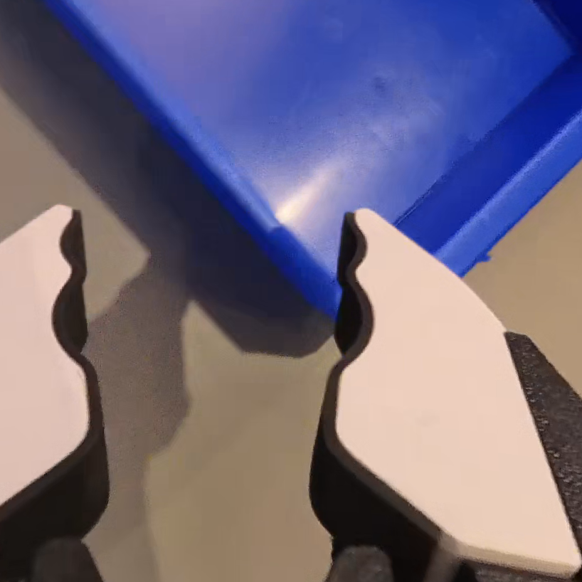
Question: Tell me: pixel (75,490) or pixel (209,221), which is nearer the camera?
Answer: Pixel (75,490).

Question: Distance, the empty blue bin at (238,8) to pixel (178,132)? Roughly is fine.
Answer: 127 mm.

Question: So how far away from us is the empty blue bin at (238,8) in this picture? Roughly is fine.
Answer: 246 mm.

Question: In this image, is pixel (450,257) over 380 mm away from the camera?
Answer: Nope.

